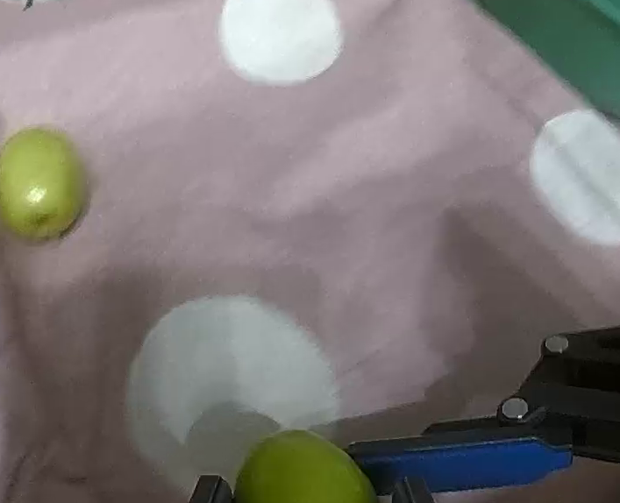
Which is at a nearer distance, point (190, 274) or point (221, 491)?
point (221, 491)

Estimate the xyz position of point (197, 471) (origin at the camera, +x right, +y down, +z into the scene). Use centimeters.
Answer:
(-3.4, 6.4, 14.7)

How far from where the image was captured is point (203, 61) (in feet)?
0.806

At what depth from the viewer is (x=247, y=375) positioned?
0.168 metres

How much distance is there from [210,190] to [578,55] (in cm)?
22.6

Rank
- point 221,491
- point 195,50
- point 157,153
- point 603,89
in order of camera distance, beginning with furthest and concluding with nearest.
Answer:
1. point 603,89
2. point 195,50
3. point 157,153
4. point 221,491

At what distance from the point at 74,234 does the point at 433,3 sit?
23.0 centimetres

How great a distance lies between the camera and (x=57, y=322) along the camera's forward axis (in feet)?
0.542

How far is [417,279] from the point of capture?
0.201 meters

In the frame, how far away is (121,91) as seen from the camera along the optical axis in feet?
0.744

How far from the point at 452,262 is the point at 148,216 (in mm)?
118

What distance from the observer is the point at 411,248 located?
0.209 metres

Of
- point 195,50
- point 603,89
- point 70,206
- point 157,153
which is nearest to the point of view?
point 70,206

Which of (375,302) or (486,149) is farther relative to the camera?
(486,149)

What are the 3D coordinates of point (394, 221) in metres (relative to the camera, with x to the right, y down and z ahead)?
(0.034, -0.013, 0.215)

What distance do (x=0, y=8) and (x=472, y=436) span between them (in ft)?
1.092

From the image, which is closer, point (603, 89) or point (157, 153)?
point (157, 153)

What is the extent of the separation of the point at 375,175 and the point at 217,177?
0.217ft

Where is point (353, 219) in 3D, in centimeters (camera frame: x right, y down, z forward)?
(1.7, -1.3, 21.2)

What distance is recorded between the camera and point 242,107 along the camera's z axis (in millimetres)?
240

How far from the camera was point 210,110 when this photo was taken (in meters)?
0.235

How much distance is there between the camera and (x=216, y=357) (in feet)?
0.556

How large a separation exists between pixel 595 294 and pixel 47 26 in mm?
305
